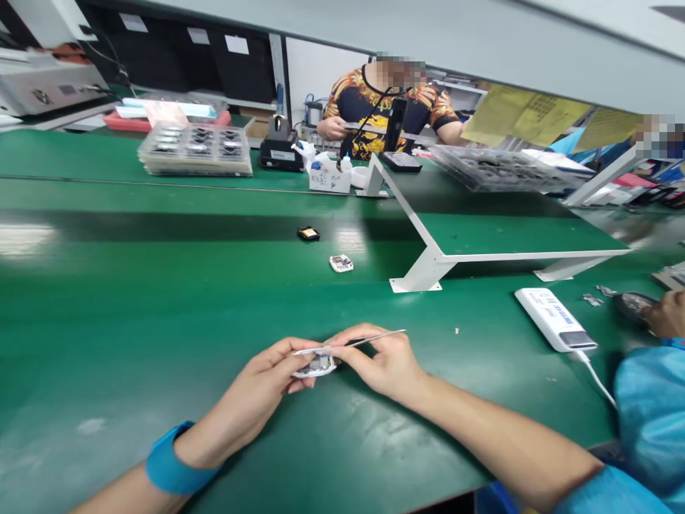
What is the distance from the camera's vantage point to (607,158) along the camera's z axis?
2.661ft

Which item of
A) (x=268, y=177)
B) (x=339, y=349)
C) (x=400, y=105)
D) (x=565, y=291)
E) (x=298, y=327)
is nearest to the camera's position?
(x=339, y=349)

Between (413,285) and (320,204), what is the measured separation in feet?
1.333

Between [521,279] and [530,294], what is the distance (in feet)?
0.270

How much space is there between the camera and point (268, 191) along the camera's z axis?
64.2 centimetres

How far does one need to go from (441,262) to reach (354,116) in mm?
1015

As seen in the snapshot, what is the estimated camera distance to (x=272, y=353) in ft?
0.882

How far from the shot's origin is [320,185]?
641 millimetres

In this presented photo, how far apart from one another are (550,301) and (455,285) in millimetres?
178

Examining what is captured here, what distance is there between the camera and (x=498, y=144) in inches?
21.63

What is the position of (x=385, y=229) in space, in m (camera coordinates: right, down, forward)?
(0.110, -0.093, 0.563)

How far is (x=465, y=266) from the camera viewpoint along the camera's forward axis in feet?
1.486

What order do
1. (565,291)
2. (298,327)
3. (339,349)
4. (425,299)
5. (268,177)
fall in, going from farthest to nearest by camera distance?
(268,177) → (565,291) → (425,299) → (298,327) → (339,349)

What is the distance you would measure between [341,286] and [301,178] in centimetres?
50.2

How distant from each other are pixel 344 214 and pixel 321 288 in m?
0.306

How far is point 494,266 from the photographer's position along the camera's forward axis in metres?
0.459

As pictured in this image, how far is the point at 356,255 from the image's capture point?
47.6 centimetres

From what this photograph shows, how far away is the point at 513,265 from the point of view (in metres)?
0.465

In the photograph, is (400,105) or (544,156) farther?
(544,156)

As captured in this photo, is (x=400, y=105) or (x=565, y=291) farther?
(x=400, y=105)

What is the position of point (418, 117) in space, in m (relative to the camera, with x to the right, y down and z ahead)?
(0.319, -0.772, 0.906)

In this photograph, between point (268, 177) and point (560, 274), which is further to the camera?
point (268, 177)

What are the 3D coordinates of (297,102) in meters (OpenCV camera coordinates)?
(-0.419, -1.948, 2.222)
